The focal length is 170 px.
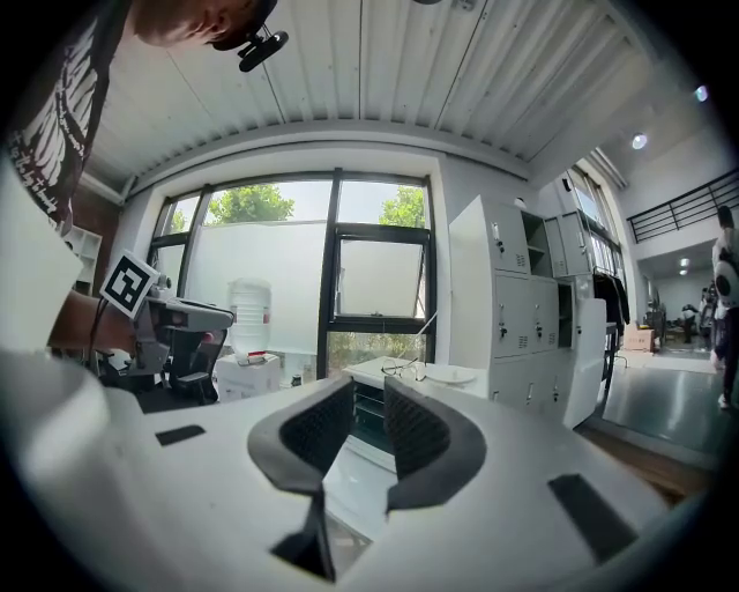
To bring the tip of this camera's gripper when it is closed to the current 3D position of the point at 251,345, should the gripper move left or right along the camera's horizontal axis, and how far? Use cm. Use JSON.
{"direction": "left", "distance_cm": 67.6}

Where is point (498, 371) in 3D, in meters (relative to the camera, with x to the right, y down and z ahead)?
(0.653, 0.392, 0.713)

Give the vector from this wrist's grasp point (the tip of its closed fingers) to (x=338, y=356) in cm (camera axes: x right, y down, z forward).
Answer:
(-25.6, 50.7, 138.0)

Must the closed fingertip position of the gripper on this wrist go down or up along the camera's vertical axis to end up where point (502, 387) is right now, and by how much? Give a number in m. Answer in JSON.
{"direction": "down", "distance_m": 0.435}

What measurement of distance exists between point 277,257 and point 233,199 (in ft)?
3.284

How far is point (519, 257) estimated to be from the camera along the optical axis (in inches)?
30.97

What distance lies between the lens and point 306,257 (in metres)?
1.492

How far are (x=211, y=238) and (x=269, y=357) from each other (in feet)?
5.060

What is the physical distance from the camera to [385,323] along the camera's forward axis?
141.5cm

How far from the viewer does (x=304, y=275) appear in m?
1.474

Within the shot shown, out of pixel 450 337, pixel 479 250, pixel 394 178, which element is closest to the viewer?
pixel 479 250

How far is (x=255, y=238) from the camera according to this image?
149.2 cm

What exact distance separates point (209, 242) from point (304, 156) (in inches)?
53.00

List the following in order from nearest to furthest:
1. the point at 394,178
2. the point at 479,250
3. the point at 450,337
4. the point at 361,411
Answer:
the point at 361,411 < the point at 479,250 < the point at 450,337 < the point at 394,178

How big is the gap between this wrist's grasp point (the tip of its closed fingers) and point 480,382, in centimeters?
46.1

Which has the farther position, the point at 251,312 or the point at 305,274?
the point at 305,274

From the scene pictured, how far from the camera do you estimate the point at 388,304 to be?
1689mm

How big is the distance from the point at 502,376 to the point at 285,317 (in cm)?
160.9

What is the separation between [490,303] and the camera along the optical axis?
76.4 centimetres

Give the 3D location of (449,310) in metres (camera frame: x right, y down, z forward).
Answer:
(0.583, 0.120, 1.178)

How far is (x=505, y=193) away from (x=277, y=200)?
2320 mm

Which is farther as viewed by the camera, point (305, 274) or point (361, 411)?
point (305, 274)

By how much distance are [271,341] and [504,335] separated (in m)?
1.713

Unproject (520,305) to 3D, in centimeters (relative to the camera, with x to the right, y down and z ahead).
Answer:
(81.0, 6.4, 75.5)

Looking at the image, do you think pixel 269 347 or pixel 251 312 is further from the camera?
pixel 269 347

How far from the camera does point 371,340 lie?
1511 mm

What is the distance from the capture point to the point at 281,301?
4.762 ft
